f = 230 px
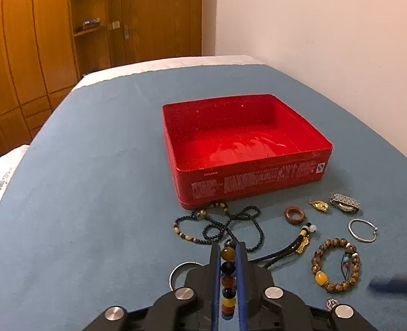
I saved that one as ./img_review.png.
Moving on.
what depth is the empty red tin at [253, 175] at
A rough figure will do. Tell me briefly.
Approximately 303 mm.
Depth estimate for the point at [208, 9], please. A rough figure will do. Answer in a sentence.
I'd say 2017 mm.
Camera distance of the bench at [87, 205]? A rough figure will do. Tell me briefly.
Around 325 mm.
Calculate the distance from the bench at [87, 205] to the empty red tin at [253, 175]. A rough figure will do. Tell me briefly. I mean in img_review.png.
259 mm
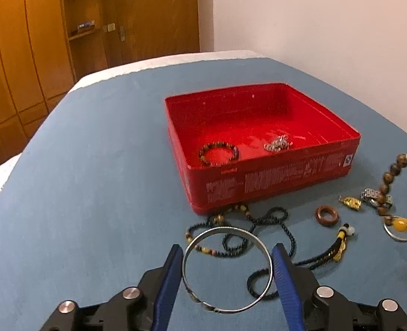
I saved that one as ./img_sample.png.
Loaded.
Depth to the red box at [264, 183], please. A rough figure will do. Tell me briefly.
Close to 256 mm.
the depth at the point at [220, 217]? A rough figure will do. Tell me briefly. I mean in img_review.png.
299 mm or so.
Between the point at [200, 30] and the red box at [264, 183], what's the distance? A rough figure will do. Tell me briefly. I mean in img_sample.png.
Best guess: 2601 mm.
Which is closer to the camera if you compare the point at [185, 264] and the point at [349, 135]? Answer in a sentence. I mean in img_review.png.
The point at [185, 264] is in front.
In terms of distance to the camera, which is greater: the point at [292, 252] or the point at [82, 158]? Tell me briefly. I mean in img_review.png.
Probably the point at [82, 158].
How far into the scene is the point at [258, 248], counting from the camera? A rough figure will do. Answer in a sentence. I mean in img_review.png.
That's 255 mm.
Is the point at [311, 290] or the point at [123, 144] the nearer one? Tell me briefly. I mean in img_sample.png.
The point at [311, 290], I think.
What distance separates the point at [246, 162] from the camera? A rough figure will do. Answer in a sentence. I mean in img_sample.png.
It's roughly 230 mm from the lens.
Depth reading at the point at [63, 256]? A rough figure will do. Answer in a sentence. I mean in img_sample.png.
I'd estimate 223 mm.
